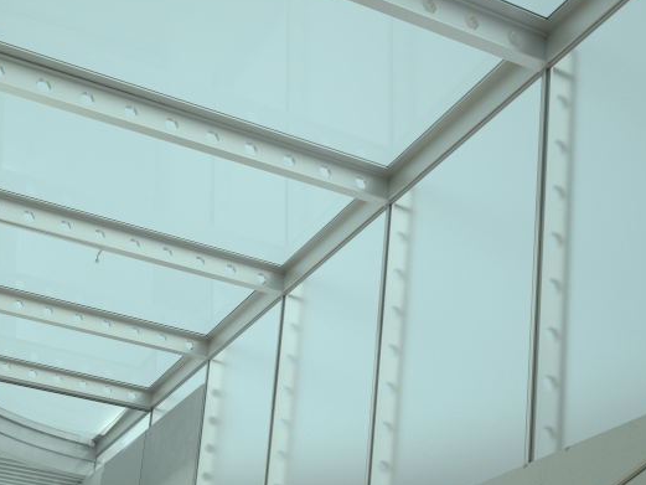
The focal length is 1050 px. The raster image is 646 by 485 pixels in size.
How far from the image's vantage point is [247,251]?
31.6 ft

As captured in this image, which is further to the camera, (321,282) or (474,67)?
(321,282)

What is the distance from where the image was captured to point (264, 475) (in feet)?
29.4

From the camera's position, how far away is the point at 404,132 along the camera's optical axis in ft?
26.8

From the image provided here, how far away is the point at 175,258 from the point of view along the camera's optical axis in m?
9.44

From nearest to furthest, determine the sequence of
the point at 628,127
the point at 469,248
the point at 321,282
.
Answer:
the point at 628,127
the point at 469,248
the point at 321,282

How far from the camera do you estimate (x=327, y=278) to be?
910cm

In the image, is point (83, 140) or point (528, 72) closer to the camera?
point (528, 72)

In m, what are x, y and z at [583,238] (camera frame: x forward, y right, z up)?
(6.23, 1.40, -0.01)

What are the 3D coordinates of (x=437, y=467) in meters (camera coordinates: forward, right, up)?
(6.67, 0.74, -1.35)

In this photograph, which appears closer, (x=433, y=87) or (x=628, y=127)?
(x=628, y=127)

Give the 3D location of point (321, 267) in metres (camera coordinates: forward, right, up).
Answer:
(9.29, -0.01, -0.20)

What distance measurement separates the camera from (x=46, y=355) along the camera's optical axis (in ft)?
38.5

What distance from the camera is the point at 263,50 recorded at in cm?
741

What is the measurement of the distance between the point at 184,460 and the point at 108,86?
445 cm

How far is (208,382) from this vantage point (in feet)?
35.9

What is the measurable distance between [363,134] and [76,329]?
3904 mm

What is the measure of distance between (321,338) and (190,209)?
4.86 feet

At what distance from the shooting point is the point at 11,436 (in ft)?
37.7

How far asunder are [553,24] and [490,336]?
185cm

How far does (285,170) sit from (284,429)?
2.11m

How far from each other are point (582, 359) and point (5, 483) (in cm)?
743

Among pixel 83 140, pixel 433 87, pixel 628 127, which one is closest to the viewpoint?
pixel 628 127
